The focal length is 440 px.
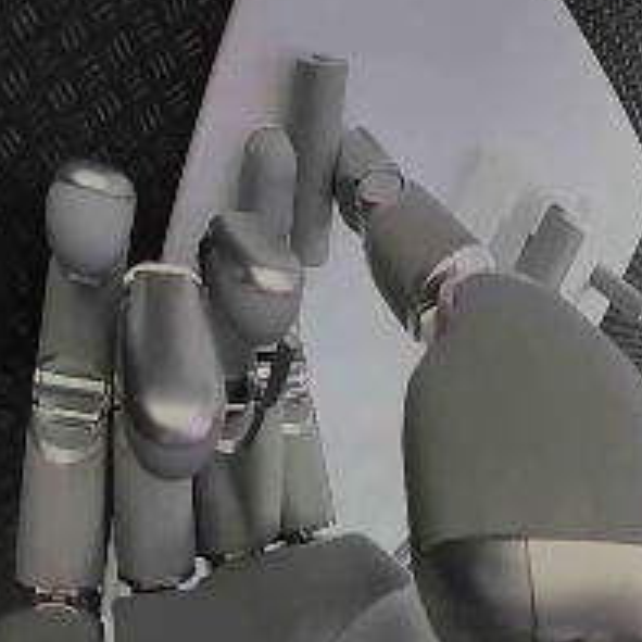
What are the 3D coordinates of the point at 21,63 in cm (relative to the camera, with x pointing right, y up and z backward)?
(-7.2, 4.7, -8.2)

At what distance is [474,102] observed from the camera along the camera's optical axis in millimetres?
152

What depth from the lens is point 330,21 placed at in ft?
0.36

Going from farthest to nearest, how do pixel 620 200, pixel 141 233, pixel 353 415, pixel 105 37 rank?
1. pixel 620 200
2. pixel 353 415
3. pixel 141 233
4. pixel 105 37

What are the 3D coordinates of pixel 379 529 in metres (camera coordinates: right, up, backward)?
(0.038, -0.111, -0.277)

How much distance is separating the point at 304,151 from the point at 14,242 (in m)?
0.08

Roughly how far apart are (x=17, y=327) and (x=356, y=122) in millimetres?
115

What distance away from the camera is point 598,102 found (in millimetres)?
197

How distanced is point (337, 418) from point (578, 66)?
0.18 metres

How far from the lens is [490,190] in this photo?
0.18 meters

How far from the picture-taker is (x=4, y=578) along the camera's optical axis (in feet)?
0.48

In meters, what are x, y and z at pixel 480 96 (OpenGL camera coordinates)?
(0.062, 0.069, -0.152)

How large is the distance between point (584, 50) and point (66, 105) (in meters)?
0.22

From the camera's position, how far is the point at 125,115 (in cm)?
10.0

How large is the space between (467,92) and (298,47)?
7.2 cm

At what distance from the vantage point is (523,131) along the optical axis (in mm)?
174

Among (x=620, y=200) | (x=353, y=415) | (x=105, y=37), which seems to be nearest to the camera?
(x=105, y=37)

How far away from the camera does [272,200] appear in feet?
0.39

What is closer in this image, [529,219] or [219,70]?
[219,70]

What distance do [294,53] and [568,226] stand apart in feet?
0.45

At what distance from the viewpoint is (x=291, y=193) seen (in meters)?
0.12

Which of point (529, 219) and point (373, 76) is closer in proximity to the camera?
point (373, 76)

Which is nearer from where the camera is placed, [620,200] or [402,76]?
[402,76]
